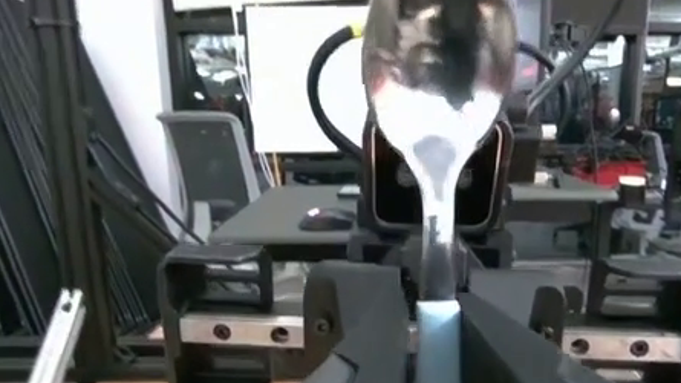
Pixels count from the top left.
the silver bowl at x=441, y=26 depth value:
10 centimeters
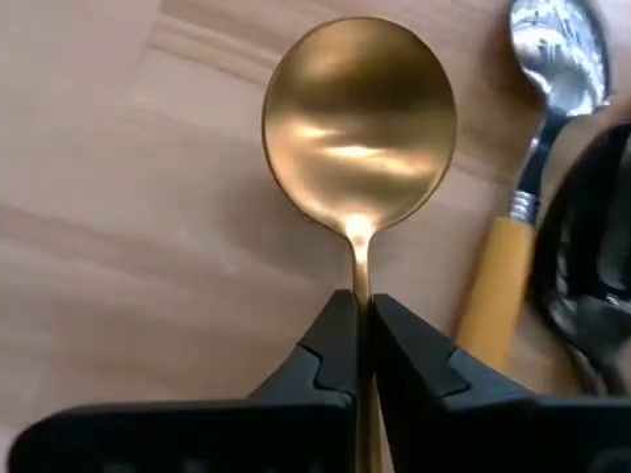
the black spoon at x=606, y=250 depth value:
12 centimeters
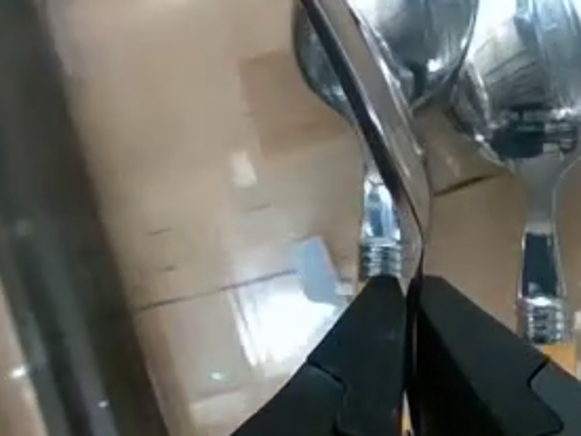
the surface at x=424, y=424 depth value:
9 centimeters
